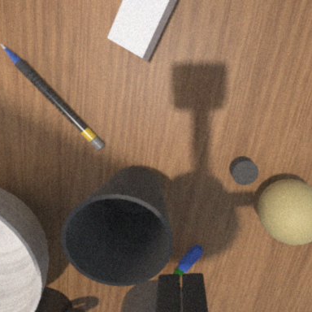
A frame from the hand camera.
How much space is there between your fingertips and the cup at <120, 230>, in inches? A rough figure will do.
Looks like 5 in.
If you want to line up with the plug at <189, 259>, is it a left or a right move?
Right, I think.
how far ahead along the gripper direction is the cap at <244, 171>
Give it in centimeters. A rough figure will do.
The cap at <244, 171> is 12 cm ahead.
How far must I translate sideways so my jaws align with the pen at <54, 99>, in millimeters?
My estimate is 102 mm left.
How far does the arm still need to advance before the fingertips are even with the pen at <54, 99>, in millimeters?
126 mm or so.
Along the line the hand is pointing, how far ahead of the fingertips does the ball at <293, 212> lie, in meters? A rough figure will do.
About 0.08 m, forward only.
